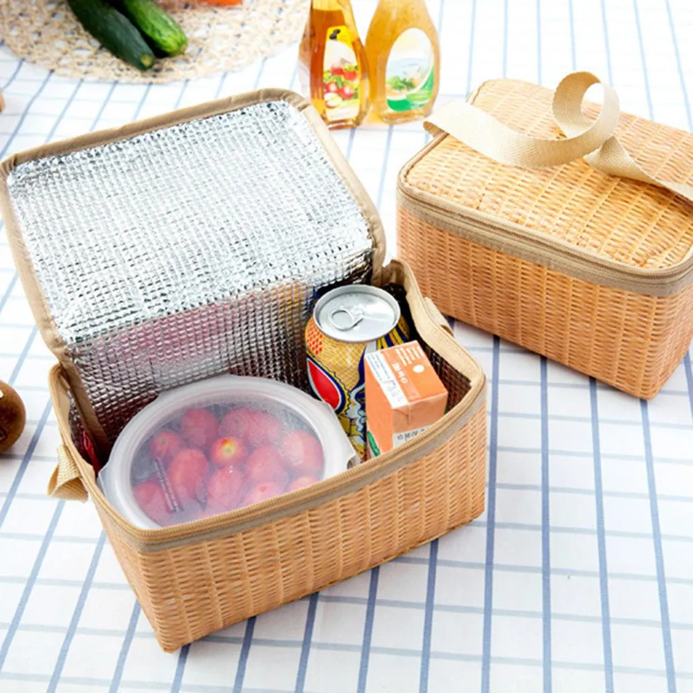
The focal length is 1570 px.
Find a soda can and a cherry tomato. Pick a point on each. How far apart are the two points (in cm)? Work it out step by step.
Soda can: at (347, 349), depth ~ 96.3 cm
Cherry tomato: at (188, 475), depth ~ 95.7 cm
Offset across the image ~ 12.4 cm
Depth offset = 96.3 - 95.7 = 0.6 cm
Straight-line distance = sqrt(offset across the image**2 + depth offset**2) = sqrt(12.4**2 + 0.6**2) = 12.4 cm
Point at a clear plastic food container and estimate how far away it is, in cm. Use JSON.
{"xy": [221, 451], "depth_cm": 97.3}
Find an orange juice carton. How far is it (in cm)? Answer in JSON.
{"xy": [400, 396], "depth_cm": 91.3}
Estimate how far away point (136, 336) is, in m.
0.96
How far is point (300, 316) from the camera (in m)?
1.01
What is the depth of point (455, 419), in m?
0.92
